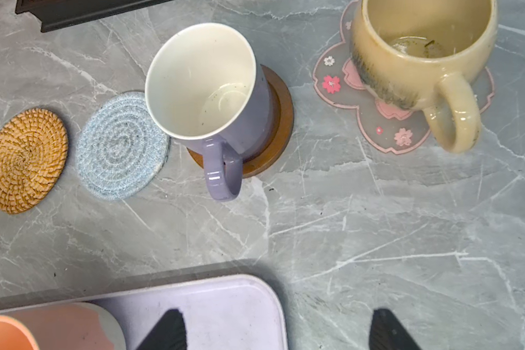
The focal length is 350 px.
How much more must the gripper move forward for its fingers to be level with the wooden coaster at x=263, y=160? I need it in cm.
21
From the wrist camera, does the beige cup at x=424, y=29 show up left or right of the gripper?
right
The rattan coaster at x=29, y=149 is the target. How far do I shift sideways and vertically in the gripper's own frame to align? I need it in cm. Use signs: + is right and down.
-27, 10
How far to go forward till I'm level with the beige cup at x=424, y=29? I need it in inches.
10
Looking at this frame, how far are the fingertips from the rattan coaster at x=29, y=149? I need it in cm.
39
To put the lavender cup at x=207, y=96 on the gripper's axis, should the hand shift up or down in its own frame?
down
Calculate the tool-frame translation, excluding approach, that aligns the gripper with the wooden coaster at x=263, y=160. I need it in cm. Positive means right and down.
-1, 8
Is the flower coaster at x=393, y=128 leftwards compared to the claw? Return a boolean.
False
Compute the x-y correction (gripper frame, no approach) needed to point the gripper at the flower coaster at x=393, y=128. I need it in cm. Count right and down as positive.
11, 5
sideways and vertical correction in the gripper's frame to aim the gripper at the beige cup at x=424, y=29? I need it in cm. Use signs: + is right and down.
13, -2
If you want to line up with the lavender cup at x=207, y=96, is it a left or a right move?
left
